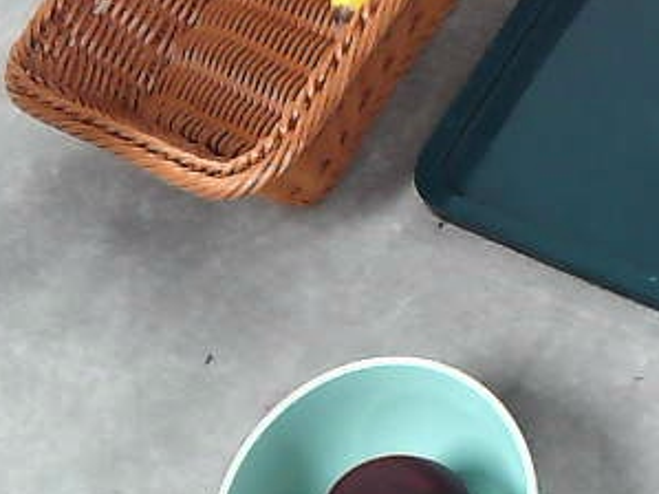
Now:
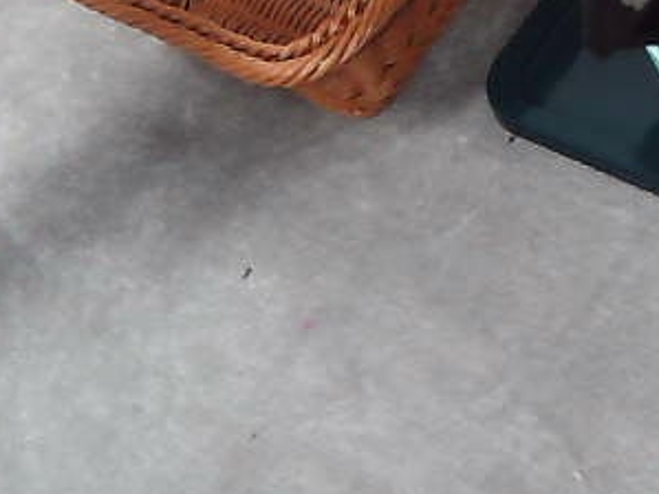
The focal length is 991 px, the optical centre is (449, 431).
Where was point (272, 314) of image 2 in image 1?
[233, 398]
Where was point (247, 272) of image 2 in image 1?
[209, 359]
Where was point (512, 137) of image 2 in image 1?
[441, 223]
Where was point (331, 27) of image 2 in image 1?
[267, 144]
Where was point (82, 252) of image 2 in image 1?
[55, 344]
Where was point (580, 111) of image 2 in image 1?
[500, 197]
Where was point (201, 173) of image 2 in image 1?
[160, 264]
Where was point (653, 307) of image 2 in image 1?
[572, 381]
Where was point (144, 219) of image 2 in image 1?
[110, 310]
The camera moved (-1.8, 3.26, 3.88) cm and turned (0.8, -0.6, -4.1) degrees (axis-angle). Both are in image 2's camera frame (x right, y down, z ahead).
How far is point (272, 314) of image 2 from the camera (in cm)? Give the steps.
In image 1: (233, 398)
Lens distortion: small
Without the rotation = (233, 398) rotated by (-0.8, 0.6, 4.1) degrees = (246, 397)
Parallax in y = 397 − 314 = 83 px
Pixels from centre = 397 − 431 = -34 px
Depth = (focal length × move down − pixels from centre × move ahead) ÷ parallax = (991 × 3.26 − (-34) × 3.88) ÷ 83 = (3230.66 − (-131.92)) ÷ 83 = 3362.58 ÷ 83 = 40.5 cm
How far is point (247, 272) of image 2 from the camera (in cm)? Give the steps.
In image 1: (209, 359)
Lens distortion: small
Without the rotation = (209, 359) rotated by (-0.8, 0.6, 4.1) degrees = (225, 357)
Parallax in y = 357 − 272 = 85 px
Pixels from centre = 357 − 431 = -74 px
Depth = (focal length × move down − pixels from centre × move ahead) ÷ parallax = (991 × 3.26 − (-74) × 3.88) ÷ 85 = (3230.66 − (-287.12)) ÷ 85 = 3517.78 ÷ 85 = 41.4 cm
